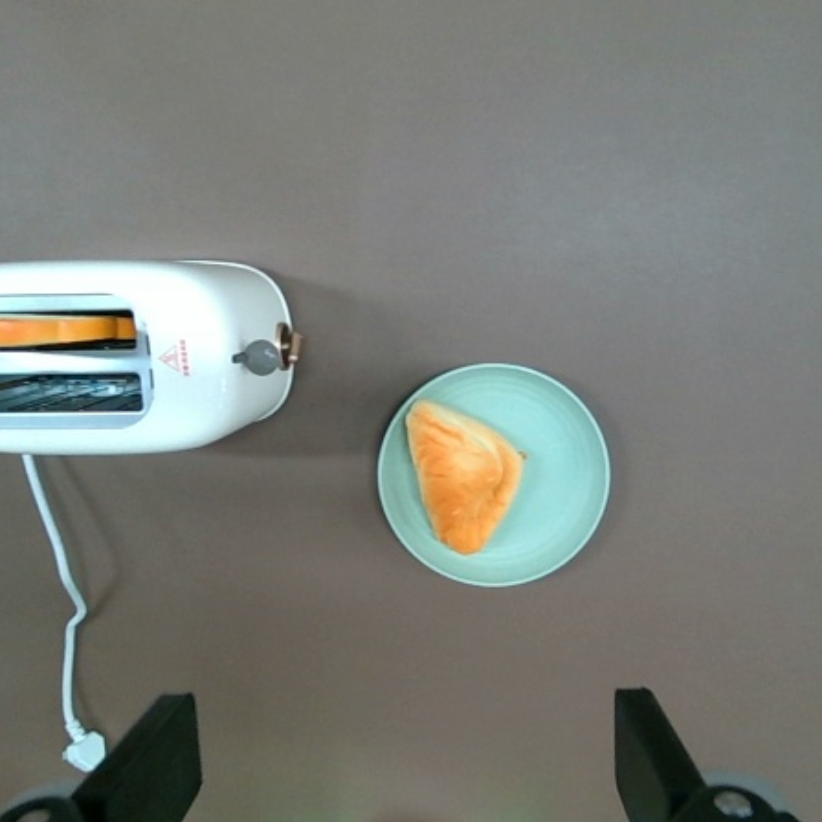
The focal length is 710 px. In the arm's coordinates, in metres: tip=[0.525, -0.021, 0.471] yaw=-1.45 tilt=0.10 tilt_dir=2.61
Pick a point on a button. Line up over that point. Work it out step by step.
Button: at (257, 356)
Where the gripper would land: (480, 392)
Error right in the picture: about -0.147 m
Error up in the picture: about 0.045 m
Picture right, in the arm's axes = (cos(yaw), sin(yaw)) = (cos(-1.45), sin(-1.45)) = (0.121, -0.993)
Picture up, in the arm's axes = (-sin(yaw), cos(yaw)) = (0.993, 0.121)
Move = error right * picture right + error up * picture up = -0.147 * (0.121, -0.993) + 0.045 * (0.993, 0.121) = (0.027, 0.151) m
Goal = tip + move = (0.525, -0.021) + (0.027, 0.151) = (0.552, 0.130) m
Distance to move = sqrt(0.027^2 + 0.151^2) = 0.153 m
Lined up already (within 0.02 m)? 0.153 >= 0.02, so no
